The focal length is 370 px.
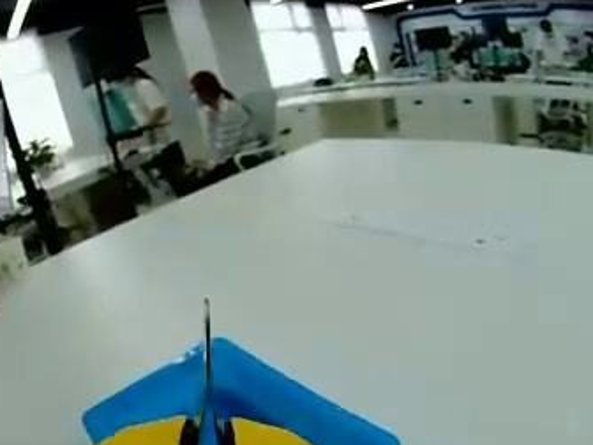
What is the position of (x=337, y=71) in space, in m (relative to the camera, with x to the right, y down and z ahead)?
(0.779, -2.454, 5.783)

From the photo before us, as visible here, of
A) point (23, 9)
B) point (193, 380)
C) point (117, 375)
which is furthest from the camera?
point (23, 9)

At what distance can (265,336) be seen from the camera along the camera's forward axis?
1.136 feet

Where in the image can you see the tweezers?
(207, 366)

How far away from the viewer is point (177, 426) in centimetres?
8.5

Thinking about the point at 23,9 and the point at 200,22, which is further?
the point at 200,22

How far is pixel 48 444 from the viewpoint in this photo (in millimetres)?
218

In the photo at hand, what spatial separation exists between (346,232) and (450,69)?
17.058 ft

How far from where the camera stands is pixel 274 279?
44.5 cm

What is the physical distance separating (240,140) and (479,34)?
14.658 feet

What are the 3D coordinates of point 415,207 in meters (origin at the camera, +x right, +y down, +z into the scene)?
(0.195, -0.025, 0.585)

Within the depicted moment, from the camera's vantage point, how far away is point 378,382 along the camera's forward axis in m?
0.271

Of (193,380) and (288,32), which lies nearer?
(193,380)

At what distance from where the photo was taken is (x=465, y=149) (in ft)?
2.866

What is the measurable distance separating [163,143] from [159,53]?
2332mm

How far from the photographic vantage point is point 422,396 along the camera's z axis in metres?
0.250

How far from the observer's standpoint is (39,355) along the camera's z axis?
33.5cm

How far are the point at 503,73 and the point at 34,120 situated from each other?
18.678ft
